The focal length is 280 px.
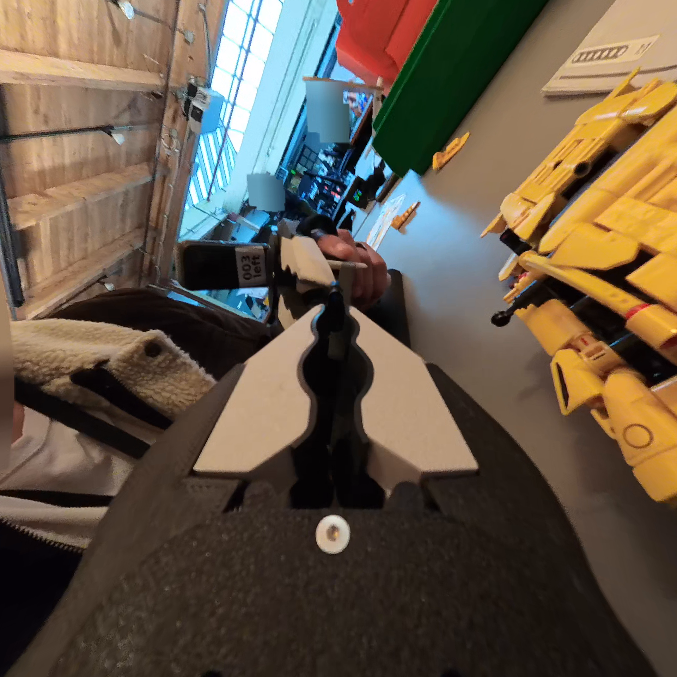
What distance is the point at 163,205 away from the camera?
4.877 meters

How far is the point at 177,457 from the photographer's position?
0.218 feet

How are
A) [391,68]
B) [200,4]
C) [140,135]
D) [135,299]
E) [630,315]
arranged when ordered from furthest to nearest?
[140,135] > [200,4] > [391,68] > [135,299] > [630,315]

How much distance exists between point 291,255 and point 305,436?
6.14 inches

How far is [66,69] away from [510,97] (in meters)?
4.186

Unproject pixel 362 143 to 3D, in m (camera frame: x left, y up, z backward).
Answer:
(-0.230, 1.879, -2.739)

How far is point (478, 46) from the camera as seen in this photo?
367mm

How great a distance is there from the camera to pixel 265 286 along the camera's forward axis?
0.301 metres

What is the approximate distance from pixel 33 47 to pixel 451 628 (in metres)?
4.424

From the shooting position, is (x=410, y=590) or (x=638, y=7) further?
(x=638, y=7)

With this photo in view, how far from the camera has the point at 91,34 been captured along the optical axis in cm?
284.4

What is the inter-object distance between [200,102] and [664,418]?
5.294m

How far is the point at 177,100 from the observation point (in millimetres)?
3995

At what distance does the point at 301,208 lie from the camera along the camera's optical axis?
450.5cm

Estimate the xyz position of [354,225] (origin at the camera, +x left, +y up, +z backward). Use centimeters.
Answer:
(-4.8, 34.4, -86.7)

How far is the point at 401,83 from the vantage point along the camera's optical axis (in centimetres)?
54.3

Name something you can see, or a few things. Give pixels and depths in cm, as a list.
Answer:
- green box [440,85]: 39.4 cm

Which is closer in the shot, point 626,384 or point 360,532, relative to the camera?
point 360,532
